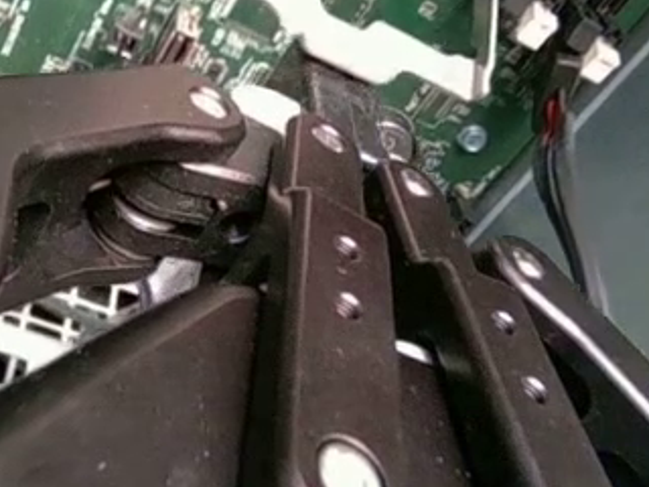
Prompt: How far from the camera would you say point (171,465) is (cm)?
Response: 6.5 centimeters

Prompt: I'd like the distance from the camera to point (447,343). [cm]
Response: 9.8 centimeters

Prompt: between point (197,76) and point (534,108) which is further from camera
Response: point (534,108)

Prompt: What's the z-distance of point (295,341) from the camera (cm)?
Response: 7.7 centimeters

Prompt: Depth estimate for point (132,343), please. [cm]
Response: 7.4 centimeters

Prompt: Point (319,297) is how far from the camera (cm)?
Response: 8.4 centimeters

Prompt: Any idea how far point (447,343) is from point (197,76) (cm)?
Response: 5.3 centimeters

